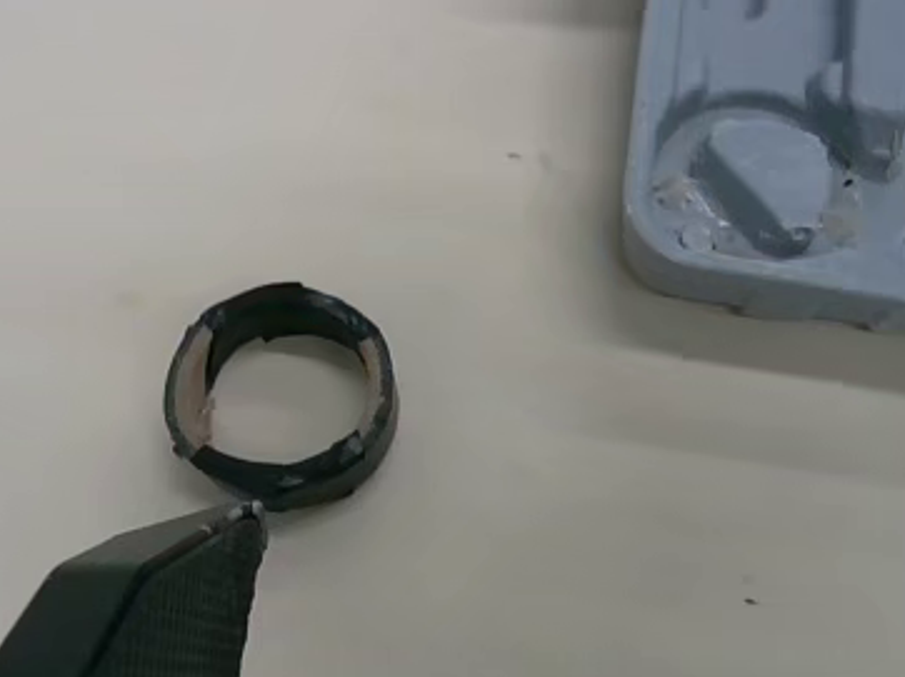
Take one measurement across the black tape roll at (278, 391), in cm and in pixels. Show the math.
Real span: about 4.4 cm
Edge pixels: (181, 343), (389, 447)
Apparent span = sqrt((389 - 181)^2 + (447 - 343)^2) = 233 px
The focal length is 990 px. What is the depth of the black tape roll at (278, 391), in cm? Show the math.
Distance from the camera = focal length * real span / apparent span = 990 * 4.4 / 233 = 18.7 cm
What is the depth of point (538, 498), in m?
0.188
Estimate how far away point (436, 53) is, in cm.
21.7
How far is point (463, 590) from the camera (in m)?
0.183
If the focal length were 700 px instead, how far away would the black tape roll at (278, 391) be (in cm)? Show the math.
Distance from the camera = focal length * real span / apparent span = 700 * 4.4 / 233 = 13.2 cm
